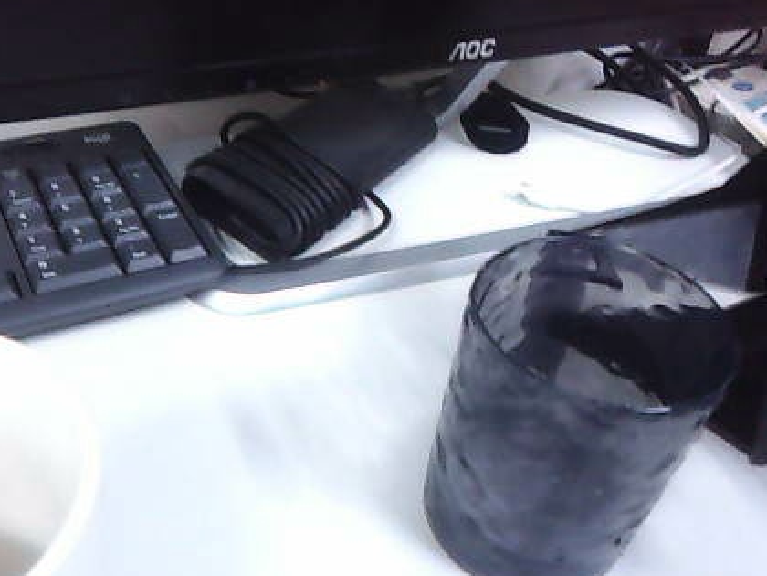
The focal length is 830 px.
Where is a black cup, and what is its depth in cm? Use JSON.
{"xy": [596, 355], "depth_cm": 24.6}
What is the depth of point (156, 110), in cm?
47.4
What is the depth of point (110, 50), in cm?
31.9
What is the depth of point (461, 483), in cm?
25.7
